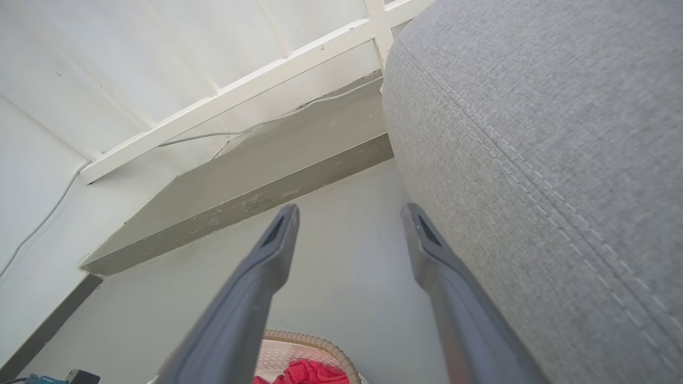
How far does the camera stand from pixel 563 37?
0.126 metres

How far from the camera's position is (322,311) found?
1.428ft

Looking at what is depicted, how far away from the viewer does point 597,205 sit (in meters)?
0.088

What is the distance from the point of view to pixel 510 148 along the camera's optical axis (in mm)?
122

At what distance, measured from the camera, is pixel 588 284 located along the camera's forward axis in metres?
0.085

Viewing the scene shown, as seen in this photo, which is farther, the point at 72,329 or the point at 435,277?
the point at 72,329

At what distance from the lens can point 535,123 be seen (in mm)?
116

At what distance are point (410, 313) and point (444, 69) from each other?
1.081 ft

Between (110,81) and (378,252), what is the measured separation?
2.207ft

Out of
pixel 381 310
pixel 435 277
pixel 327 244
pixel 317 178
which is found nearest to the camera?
pixel 435 277

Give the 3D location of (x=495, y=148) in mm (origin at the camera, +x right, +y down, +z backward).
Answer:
(77, -21, -129)

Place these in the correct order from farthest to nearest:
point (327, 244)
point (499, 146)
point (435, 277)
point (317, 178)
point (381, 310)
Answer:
point (317, 178) > point (327, 244) > point (381, 310) > point (499, 146) > point (435, 277)

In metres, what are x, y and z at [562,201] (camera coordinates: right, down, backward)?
(0.084, 0.004, -0.098)

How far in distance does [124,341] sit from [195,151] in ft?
1.832

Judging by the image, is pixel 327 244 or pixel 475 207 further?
pixel 327 244

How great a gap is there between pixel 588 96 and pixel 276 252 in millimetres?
138

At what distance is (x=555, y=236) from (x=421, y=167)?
11.2 cm

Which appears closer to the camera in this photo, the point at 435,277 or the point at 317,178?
the point at 435,277

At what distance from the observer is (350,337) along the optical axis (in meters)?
0.390

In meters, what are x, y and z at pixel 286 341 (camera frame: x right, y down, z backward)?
(-0.064, 0.176, -0.303)

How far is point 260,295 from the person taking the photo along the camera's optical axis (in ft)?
0.238

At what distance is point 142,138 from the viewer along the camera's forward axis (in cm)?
63.0

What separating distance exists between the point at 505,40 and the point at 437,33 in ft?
0.231
